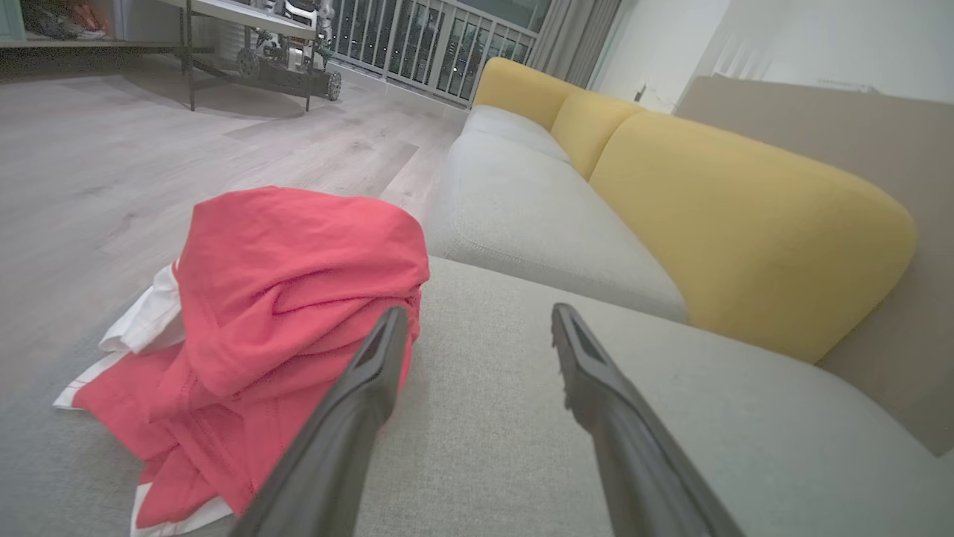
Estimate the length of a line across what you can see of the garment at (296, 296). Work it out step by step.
Physical span ≈ 19.7 cm
Edges: (119, 440), (404, 210)
Span in the image = sqrt((404 - 119)^2 + (440 - 210)^2) = 366 px
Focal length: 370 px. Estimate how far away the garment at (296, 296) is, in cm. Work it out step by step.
Distance from the camera = focal length * physical span / span in the image = 370 * 19.7 / 366 = 19.9 cm
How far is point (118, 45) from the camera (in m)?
1.651
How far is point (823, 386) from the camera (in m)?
0.559
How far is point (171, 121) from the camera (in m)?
1.484
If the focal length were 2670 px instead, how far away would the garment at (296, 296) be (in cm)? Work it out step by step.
Distance from the camera = focal length * physical span / span in the image = 2670 * 19.7 / 366 = 143.7 cm
